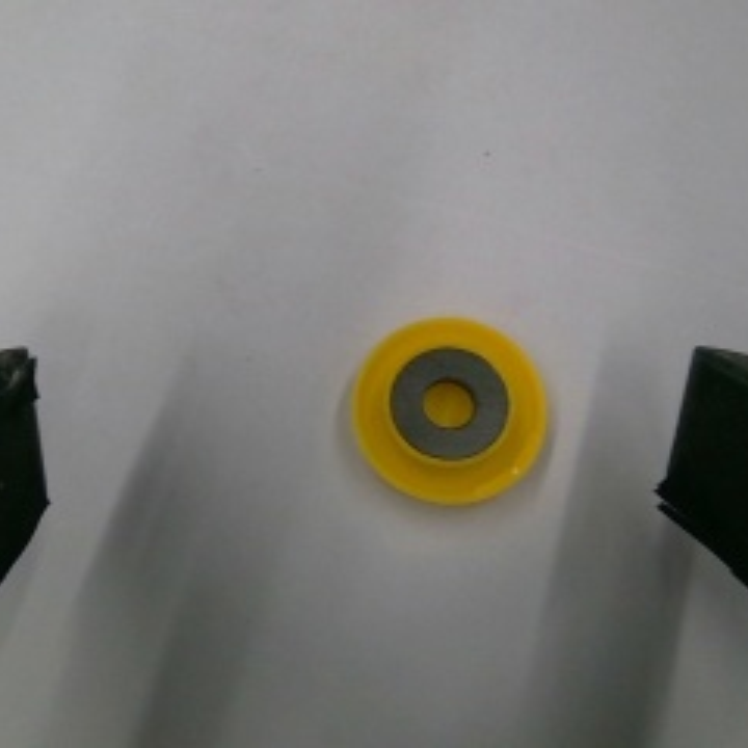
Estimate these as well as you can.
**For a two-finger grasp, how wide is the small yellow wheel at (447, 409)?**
0.030m

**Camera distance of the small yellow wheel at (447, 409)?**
0.108m

